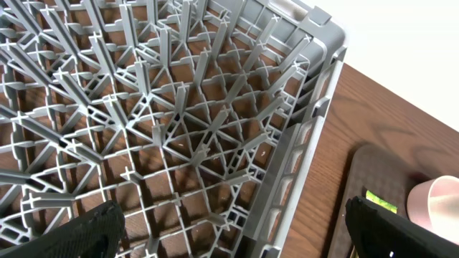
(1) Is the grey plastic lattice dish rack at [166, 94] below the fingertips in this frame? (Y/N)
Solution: N.
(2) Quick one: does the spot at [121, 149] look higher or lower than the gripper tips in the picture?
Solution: In the picture, the spot at [121, 149] appears higher than the gripper tips.
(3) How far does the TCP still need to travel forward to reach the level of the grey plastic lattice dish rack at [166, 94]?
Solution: Close to 0.250 m.
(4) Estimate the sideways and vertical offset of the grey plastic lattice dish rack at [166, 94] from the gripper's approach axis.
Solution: The gripper should go 0.092 m left and 0.029 m down.
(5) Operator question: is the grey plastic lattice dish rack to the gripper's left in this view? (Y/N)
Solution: Y
